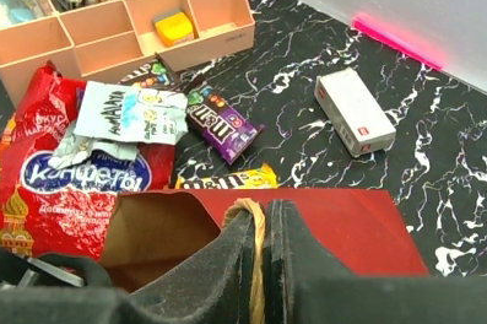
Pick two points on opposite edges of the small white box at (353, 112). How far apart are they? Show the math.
Actual size ~ 6.1 cm
Endpoints: (334, 125), (374, 100)
Size in pixels = sqrt((374 - 334)**2 + (125 - 100)**2) = 47 px
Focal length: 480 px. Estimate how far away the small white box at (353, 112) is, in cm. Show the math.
Depth = focal length * actual size / size in pixels = 480 * 6.1 / 47 = 62.3 cm
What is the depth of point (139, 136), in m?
0.467
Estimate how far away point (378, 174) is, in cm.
58.9
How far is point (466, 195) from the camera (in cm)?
58.5
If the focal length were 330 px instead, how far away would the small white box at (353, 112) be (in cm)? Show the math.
Depth = focal length * actual size / size in pixels = 330 * 6.1 / 47 = 42.8 cm
